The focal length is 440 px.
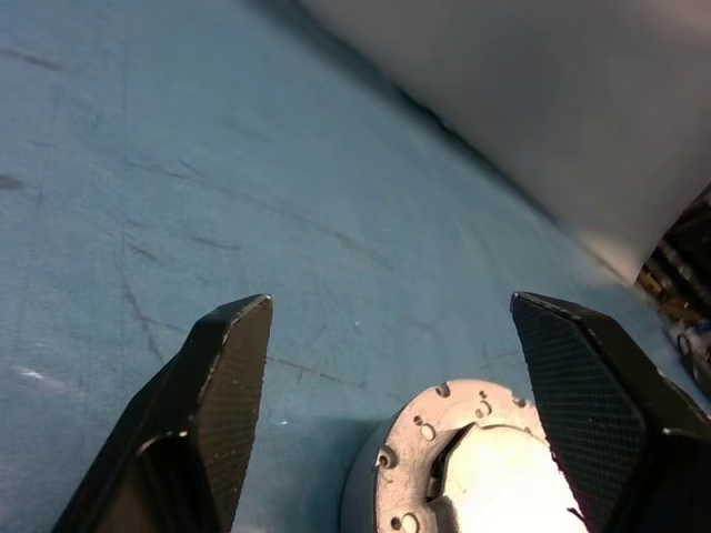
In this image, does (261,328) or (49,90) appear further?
(49,90)

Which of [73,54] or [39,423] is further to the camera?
[73,54]

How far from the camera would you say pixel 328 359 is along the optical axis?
0.601 feet

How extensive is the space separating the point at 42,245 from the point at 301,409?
98 mm

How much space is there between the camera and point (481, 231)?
42.7 centimetres

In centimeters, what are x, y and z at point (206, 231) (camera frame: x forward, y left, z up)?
(17.8, 6.0, 1.5)

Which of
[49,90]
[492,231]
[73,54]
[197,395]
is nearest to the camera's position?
[197,395]

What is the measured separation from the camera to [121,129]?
179mm

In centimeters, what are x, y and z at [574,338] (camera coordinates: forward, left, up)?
(7.8, -4.0, -1.3)

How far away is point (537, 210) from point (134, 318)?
0.55 m

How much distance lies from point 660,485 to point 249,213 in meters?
0.18

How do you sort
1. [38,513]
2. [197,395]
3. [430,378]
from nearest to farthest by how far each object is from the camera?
1. [197,395]
2. [38,513]
3. [430,378]

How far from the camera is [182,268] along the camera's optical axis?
0.521 feet

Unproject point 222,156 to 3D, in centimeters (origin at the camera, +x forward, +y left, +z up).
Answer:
(21.7, 6.5, 5.6)

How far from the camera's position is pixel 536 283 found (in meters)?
0.42

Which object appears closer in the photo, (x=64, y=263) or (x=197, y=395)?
(x=197, y=395)

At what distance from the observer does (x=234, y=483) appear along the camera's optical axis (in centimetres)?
7.6

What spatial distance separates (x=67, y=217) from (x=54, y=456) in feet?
0.25

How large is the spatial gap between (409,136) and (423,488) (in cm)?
38.4

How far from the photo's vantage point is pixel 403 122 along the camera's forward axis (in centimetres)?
46.4

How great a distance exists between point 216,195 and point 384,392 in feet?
0.38

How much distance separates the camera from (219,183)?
0.20 m

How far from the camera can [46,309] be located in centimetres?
11.9
